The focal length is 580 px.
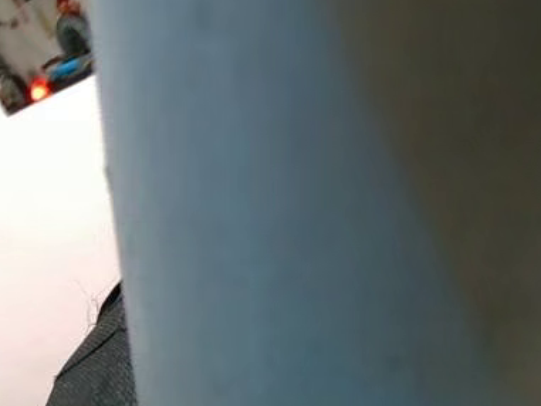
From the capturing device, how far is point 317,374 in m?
0.06

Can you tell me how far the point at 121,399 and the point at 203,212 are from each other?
0.098 feet

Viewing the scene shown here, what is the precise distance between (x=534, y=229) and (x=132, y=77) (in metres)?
0.04

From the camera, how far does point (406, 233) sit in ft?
0.16

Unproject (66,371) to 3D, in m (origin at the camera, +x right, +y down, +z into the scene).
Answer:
(-0.027, 0.022, 0.074)

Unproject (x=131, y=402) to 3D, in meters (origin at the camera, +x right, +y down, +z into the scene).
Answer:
(-0.017, 0.024, 0.068)

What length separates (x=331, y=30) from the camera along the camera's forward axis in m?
0.04

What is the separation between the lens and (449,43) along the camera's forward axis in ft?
0.14

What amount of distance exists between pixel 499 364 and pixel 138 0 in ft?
0.16

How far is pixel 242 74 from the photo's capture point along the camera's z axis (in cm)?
4.6

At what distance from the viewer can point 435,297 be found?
5.2 centimetres

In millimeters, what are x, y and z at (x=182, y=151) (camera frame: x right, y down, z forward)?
(-8, -5, 51)

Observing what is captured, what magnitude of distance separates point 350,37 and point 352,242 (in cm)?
1.7

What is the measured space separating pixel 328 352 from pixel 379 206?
0.02 metres

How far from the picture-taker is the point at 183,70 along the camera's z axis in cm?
4.8

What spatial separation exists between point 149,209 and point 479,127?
31 millimetres

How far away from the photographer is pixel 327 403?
0.06m

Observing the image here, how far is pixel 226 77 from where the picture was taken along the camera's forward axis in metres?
0.05
